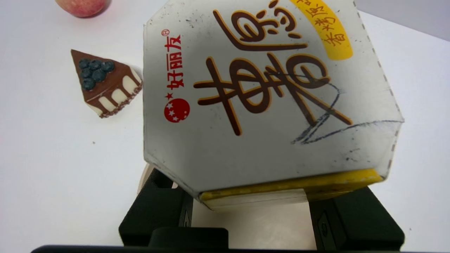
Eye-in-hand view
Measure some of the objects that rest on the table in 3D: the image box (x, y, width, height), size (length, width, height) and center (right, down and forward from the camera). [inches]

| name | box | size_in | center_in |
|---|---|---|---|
| chocolate cake slice | [71, 50, 71, 68] | [3.5, 2.6, 2.1] | [-6.6, -2.0, 12.2] |

